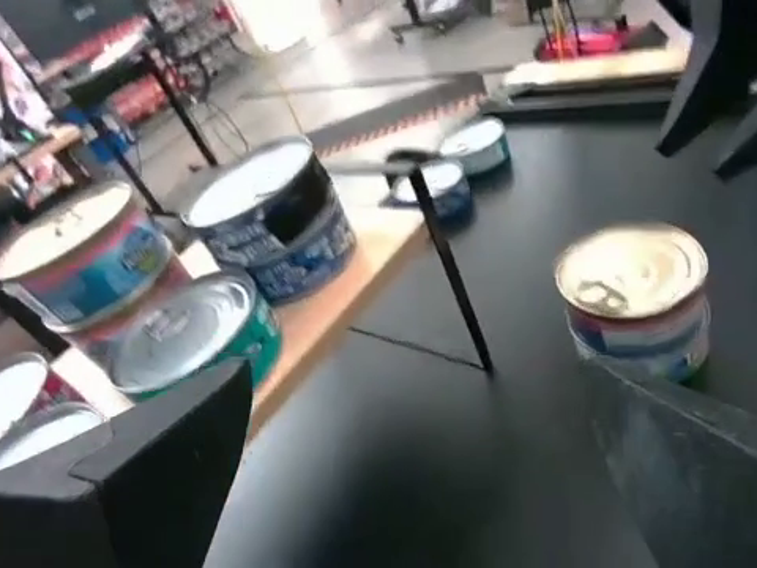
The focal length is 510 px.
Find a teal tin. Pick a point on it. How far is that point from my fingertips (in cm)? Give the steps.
Where the fingertips would meet: pixel (420, 377), depth ≈ 11.0 cm
Teal tin: pixel (208, 325), depth ≈ 25.6 cm
Forward = object depth - fingertip depth = 25.6 - 11.0 = 14.6 cm
Right of the fingertips ≈ -9.3 cm
Down from the fingertips ≈ 0.0 cm
Distance = sqrt(forward^2 + right^2 + down^2) = sqrt(14.6^2 + (-9.3)^2 + 0.0^2) = 17.3 cm
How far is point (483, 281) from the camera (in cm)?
47.5
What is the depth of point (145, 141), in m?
4.765
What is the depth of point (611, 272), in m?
0.322
